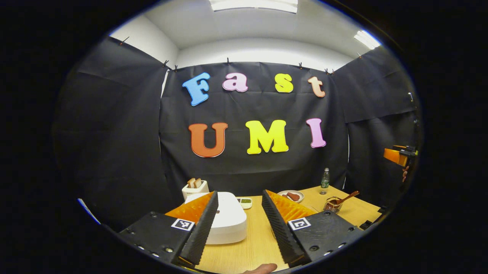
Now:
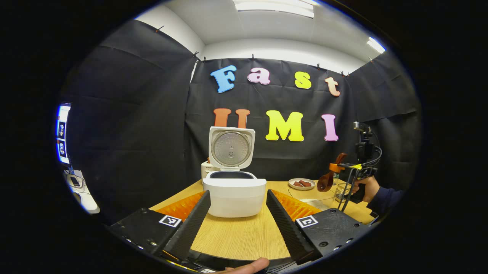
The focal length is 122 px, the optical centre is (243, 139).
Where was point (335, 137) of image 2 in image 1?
[323, 143]
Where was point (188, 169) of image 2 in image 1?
[172, 191]
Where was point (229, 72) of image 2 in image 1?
[202, 81]
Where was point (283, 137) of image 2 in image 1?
[266, 150]
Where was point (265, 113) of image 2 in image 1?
[244, 125]
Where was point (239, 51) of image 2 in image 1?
[214, 55]
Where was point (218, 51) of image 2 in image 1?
[192, 57]
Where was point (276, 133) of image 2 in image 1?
[258, 145]
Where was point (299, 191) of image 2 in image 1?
hidden
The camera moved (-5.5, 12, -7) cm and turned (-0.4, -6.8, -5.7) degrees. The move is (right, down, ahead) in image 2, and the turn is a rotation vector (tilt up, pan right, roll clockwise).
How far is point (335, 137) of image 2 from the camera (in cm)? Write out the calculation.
Same point in image 1: (323, 143)
Lens distortion: too large to triangulate
Estimated depth ≈ 85.0 cm
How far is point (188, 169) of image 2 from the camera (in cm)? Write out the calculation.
Same point in image 1: (172, 191)
Lens distortion: too large to triangulate
Estimated depth ≈ 96.0 cm
